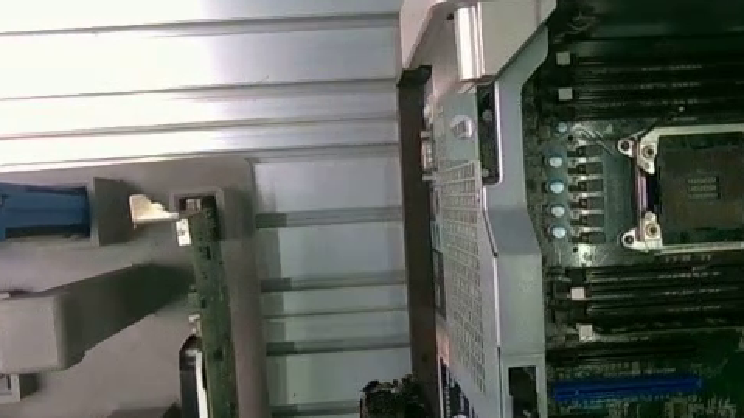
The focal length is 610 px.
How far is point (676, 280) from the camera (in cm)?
36.4
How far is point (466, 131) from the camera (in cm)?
22.6
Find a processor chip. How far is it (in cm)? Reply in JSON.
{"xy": [704, 193], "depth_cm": 36.2}
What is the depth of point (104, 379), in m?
0.37
